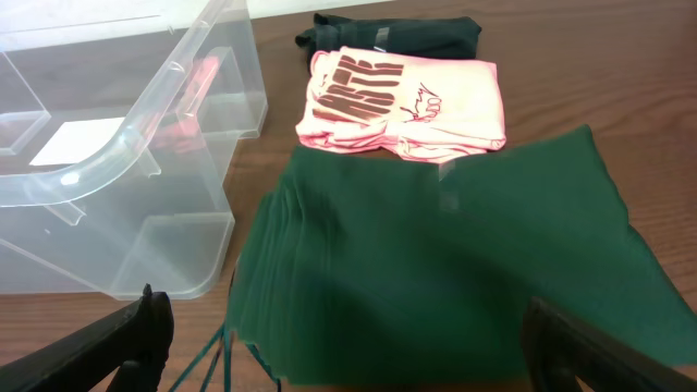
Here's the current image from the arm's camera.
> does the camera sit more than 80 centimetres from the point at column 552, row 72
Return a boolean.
false
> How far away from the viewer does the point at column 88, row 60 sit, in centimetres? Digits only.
52.8
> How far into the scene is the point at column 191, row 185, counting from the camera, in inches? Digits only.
8.6
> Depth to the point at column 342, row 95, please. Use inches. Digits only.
12.4
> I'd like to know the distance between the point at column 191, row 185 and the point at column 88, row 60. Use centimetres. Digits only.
47.0
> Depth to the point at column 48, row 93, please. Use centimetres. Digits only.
47.0
